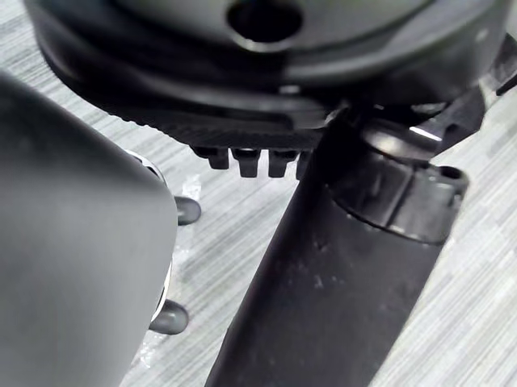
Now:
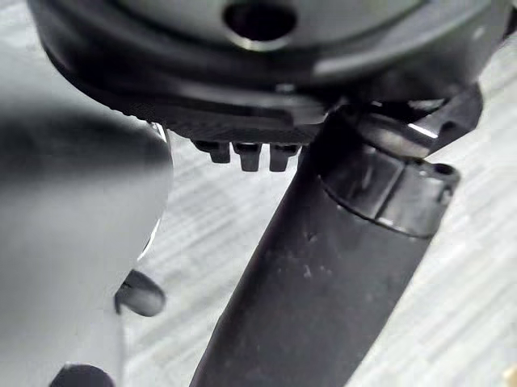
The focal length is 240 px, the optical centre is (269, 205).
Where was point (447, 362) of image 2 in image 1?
out of view
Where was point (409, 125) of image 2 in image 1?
moved
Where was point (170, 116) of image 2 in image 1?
on the gripper
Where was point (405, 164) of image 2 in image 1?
moved
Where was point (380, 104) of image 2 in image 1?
on the gripper
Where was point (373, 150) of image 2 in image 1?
moved
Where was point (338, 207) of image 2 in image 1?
moved
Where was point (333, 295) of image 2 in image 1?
moved
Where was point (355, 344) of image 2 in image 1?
moved
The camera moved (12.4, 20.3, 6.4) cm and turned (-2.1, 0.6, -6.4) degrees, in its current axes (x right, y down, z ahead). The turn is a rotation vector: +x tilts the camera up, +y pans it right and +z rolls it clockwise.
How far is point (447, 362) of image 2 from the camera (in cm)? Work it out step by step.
Same point in image 1: out of view, so can't triangulate
Depth by eye ≈ 82.8 cm
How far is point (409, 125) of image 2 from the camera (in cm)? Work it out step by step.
Same point in image 1: it moved, so can't triangulate
Depth by eye ≈ 5.8 cm
